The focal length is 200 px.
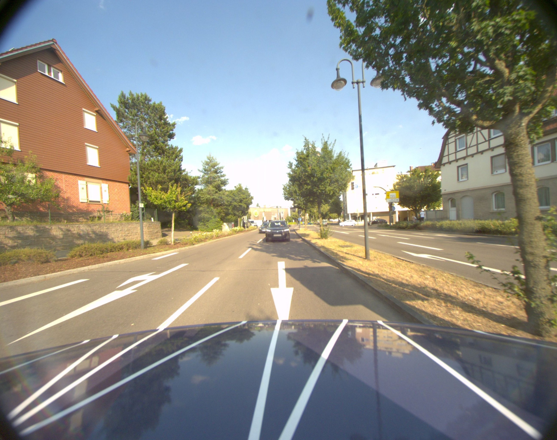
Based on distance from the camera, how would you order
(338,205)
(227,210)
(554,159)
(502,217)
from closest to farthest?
1. (554,159)
2. (502,217)
3. (227,210)
4. (338,205)

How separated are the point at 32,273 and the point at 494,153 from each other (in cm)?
2836

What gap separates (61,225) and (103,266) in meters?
8.64

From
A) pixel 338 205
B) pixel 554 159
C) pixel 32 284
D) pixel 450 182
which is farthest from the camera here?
pixel 338 205

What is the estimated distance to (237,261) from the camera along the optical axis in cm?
830

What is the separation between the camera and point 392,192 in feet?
91.0

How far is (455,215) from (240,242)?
71.6ft

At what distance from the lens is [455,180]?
19.6 metres

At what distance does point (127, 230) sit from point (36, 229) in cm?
492

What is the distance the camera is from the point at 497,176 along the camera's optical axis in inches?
628

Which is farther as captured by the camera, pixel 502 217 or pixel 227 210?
pixel 227 210

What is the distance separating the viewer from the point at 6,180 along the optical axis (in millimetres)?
10885

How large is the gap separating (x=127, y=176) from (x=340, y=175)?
19.6m

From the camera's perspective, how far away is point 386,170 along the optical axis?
52.2 metres

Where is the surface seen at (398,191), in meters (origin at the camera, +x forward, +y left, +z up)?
(27.67, -16.89, 4.26)

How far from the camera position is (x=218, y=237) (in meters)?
18.5

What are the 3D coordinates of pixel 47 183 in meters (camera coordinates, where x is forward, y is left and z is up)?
(11.31, 13.44, 2.22)

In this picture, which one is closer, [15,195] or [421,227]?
[15,195]

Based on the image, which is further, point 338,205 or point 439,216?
point 338,205

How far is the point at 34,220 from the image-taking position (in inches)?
506

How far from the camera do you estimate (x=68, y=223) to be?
14382 millimetres

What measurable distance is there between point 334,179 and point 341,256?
4.72 metres

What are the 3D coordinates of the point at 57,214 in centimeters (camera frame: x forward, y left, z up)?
(1397, 1582, 53)
